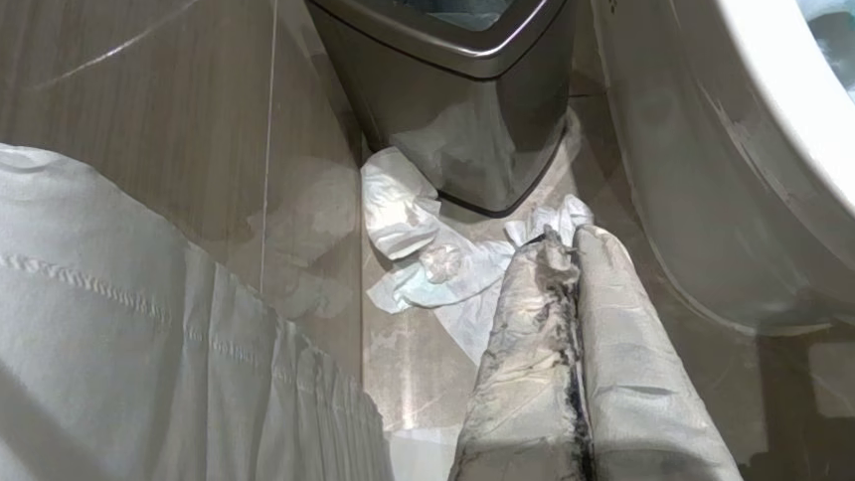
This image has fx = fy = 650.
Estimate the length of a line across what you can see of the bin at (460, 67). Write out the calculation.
Real span ~ 22.0 cm
Opposite edges: (334, 67), (570, 67)
Apparent span = 570 - 334 = 236 px
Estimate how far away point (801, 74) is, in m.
0.343
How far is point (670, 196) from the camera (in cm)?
69.1
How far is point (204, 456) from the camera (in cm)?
16.5
